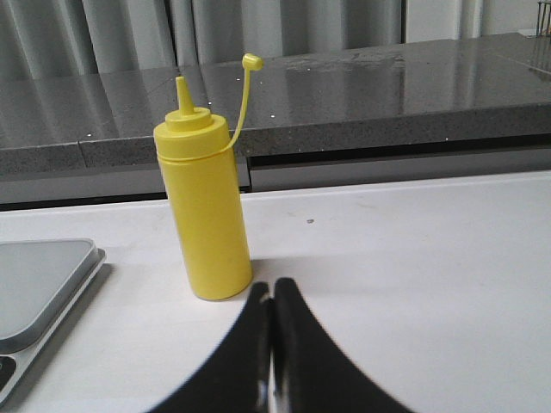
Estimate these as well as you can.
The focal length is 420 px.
Do you think point <337, 42> or point <510, 356> is closer to the camera?
point <510, 356>
Tell me the distance from the viewpoint to point <181, 187>.
roughly 0.348 m
depth of point <516, 21>
roughly 1.056 m
Determine whether point <382, 111> or point <417, 268> is closer to the camera.
point <417, 268>
Find the distance between point <292, 168> and the camera.
roughly 0.603 m
How far does point <337, 42> sit from point <292, 168>?
roughly 0.653 m
Using depth, how far is point <382, 111> from point <516, 21>?
roughly 0.731 m
